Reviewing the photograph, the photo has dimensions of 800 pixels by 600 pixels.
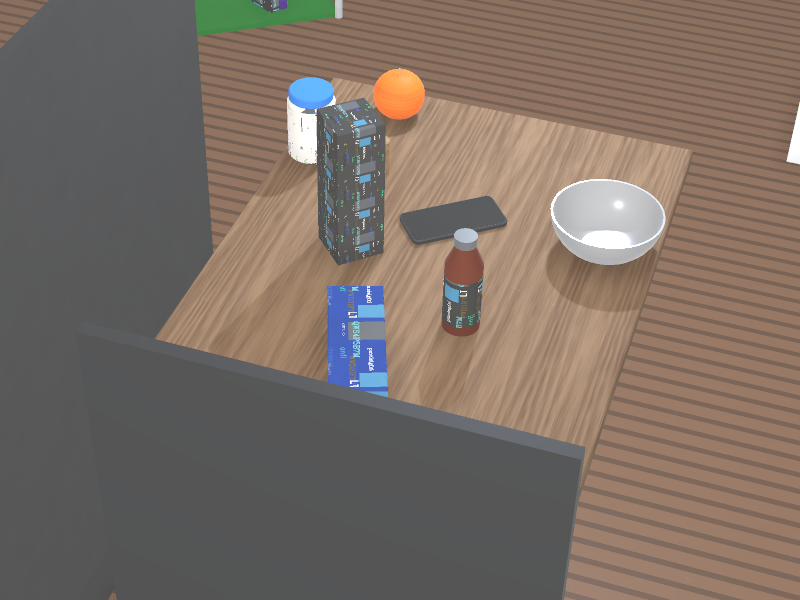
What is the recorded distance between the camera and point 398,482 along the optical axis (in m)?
1.79

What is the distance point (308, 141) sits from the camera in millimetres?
2280

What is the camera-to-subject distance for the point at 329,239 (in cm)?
213.9

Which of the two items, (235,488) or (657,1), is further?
(657,1)

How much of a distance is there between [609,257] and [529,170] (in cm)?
27.3

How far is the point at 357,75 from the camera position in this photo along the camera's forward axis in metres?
4.04

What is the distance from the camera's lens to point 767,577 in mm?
2803

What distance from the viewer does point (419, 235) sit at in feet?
7.14

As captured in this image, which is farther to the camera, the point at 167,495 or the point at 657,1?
the point at 657,1

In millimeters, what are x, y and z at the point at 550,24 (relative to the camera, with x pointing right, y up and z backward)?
(412, 754, -4254)

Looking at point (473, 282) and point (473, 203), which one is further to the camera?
point (473, 203)

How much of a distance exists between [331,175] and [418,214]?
200 mm

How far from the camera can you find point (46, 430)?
7.666 ft

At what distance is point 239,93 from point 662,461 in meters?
1.56

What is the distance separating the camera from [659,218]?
2.15m

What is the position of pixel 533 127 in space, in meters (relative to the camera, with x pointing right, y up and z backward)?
(0.206, 0.267, -2.401)

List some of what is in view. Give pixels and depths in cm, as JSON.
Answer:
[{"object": "bottle", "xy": [462, 285], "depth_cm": 197.4}, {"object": "jar", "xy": [304, 116], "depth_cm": 225.2}]

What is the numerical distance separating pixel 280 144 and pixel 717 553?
1.54 meters
